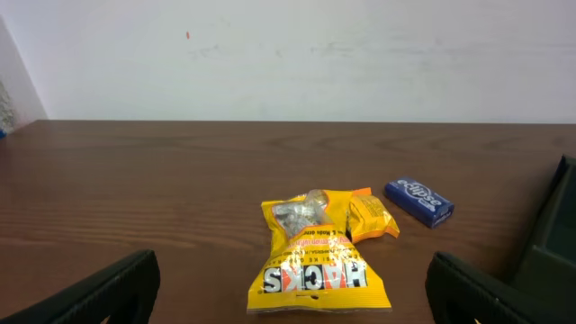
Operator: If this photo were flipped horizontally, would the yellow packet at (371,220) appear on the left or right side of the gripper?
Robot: left
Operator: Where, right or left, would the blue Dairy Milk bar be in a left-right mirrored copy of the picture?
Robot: left
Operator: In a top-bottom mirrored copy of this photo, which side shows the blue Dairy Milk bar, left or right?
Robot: right
